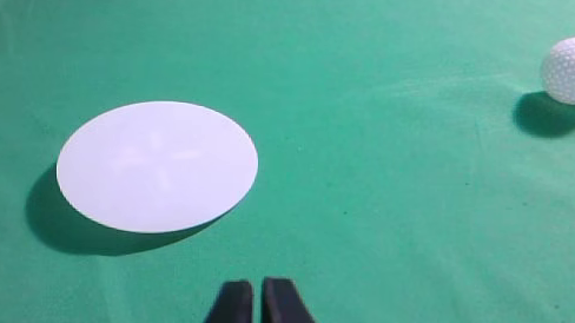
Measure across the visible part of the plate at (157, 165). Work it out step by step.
True size ≈ 11.7 cm
Edges: (57, 167), (257, 167)
Apparent size = 257 - 57 = 200 px
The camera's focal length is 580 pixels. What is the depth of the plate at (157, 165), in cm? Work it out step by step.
Distance from the camera = focal length * true size / apparent size = 580 * 11.7 / 200 = 33.9 cm
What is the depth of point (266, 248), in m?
0.294
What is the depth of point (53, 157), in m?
0.371
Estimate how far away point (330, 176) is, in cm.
33.1
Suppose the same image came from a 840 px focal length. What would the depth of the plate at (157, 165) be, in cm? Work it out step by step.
Distance from the camera = focal length * true size / apparent size = 840 * 11.7 / 200 = 49.1 cm
